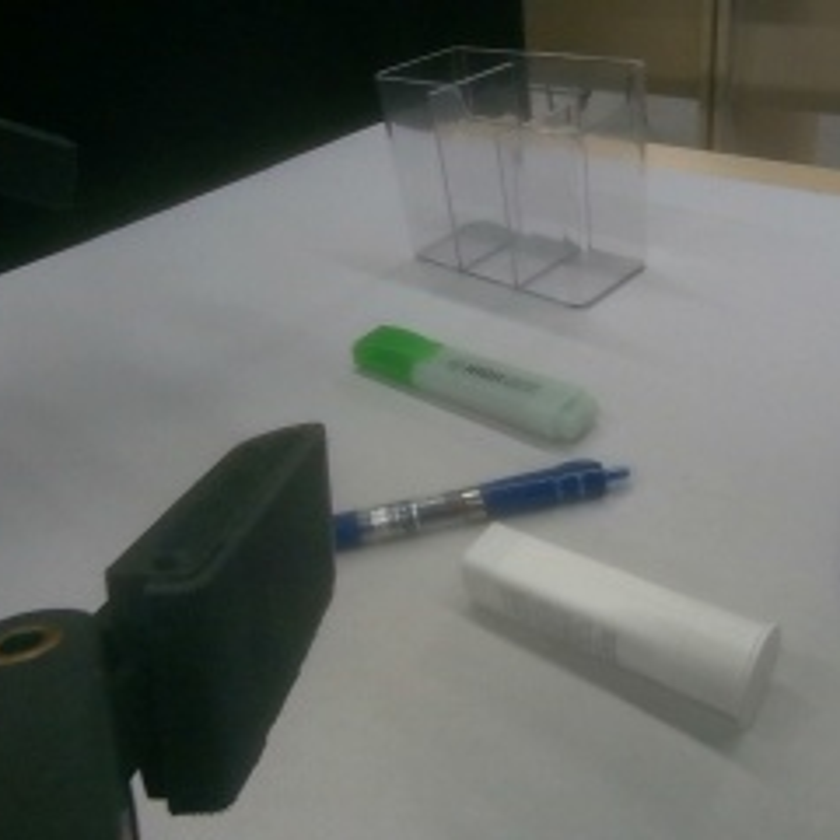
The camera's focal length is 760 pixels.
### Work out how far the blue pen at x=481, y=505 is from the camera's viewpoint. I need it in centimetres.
About 26.3 centimetres from the camera.

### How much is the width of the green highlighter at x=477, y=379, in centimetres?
Best guess: 2.4 centimetres.

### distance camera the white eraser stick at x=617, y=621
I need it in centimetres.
Roughly 19.9 centimetres.

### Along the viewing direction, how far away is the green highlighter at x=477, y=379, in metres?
0.310 metres.

